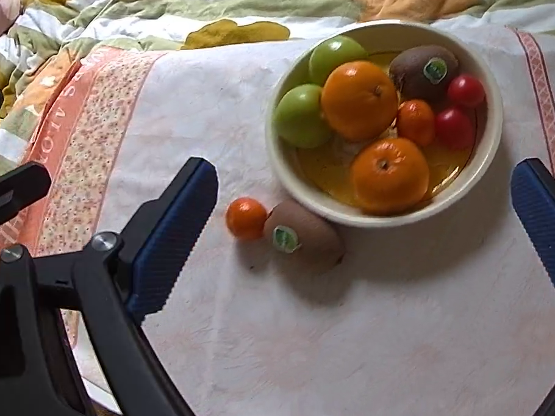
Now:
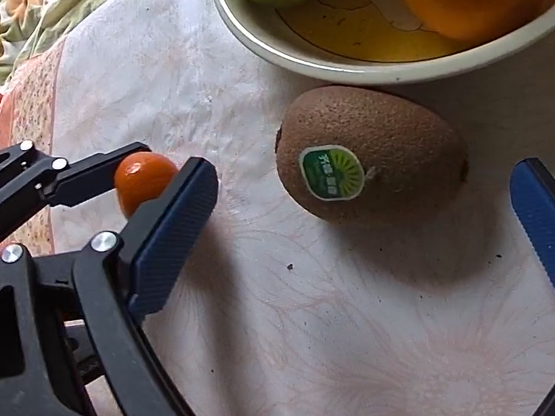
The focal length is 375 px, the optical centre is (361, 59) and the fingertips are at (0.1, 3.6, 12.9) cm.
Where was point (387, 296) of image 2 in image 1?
[287, 299]
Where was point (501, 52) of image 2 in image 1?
[373, 224]
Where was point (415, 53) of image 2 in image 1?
[348, 201]
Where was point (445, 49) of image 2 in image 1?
[358, 208]
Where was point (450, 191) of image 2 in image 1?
[330, 266]
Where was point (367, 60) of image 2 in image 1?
[327, 193]
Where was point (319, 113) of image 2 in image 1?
[291, 214]
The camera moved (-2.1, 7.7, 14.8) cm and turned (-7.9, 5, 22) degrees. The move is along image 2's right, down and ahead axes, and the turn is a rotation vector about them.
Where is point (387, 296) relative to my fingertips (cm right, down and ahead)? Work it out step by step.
In image 1: (287, 299)
Lens distortion: too large to triangulate
Estimated depth ≈ 11.8 cm
Right of the camera ≈ 0.9 cm
Down from the camera ≈ 8.8 cm
Offset = (right, down, depth) - fingertips = (0.9, 8.8, 11.8) - (0.1, 3.6, 12.9) = (0.8, 5.2, -1.1) cm
If I closed now, would that point be between the fingertips? no
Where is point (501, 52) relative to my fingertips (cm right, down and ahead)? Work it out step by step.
In image 1: (373, 224)
Lens distortion: large, but it mostly cancels out here
Corrected for the turn = (373, 224) rotated by (7.9, -5, -22) degrees = (390, 157)
Parallax in x = 390 - 501 = -111 px
Pixels from centre = 390 - 361 = 29 px
Depth = (focal length × move right - pixels from centre × move ahead) / parallax = (375 × (-2.1) - 29 × 14.8) / (-111) = (-787.5 - 429.2) / (-111) = -1216.7 / (-111) = 11.0 cm
Right of the camera ≈ 4.3 cm
Down from the camera ≈ -0.2 cm
Offset = (right, down, depth) - fingertips = (4.3, -0.2, 11.0) - (0.1, 3.6, 12.9) = (4.2, -3.8, -1.9) cm
If I closed now, would that point be between the fingertips? no
